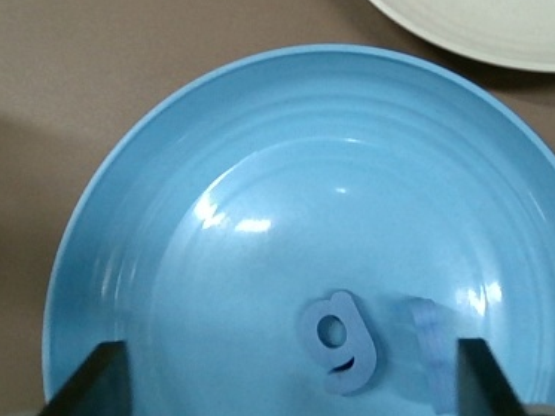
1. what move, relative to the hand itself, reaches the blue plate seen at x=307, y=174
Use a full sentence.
The move is 2 mm to the right, 38 mm up and 71 mm forward.
